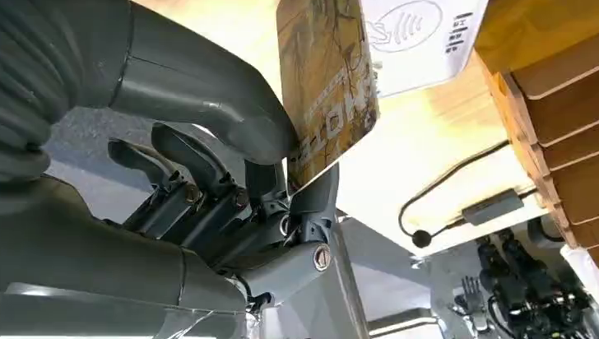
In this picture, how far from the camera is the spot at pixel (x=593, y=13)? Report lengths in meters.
0.164 meters.
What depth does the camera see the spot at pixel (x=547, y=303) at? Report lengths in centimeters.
182.1 centimeters.
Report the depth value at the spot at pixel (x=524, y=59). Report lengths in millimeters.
175 millimeters.
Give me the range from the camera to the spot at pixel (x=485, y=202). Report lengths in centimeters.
46.6 centimeters.
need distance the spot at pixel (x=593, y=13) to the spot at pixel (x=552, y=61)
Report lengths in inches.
1.0 inches.
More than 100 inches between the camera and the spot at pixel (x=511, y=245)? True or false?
False.
